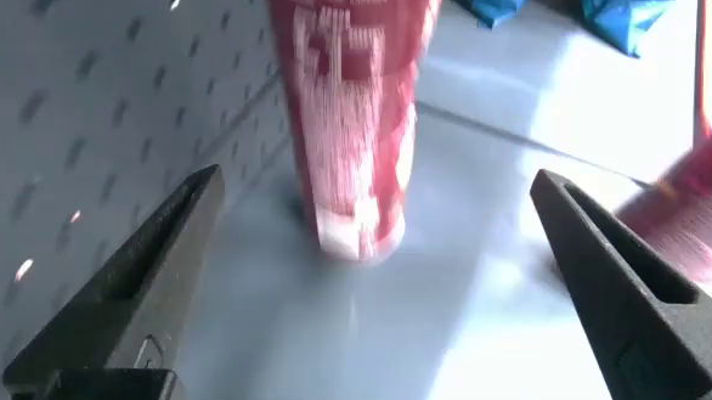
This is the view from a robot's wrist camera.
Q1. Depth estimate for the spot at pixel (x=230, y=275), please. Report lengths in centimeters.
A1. 24.6

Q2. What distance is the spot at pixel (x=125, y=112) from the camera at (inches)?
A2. 6.5

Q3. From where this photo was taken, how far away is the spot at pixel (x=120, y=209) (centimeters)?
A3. 18.3

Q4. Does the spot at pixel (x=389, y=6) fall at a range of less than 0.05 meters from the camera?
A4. no

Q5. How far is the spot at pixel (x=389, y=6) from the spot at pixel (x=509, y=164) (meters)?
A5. 0.232

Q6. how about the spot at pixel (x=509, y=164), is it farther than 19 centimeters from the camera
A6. yes

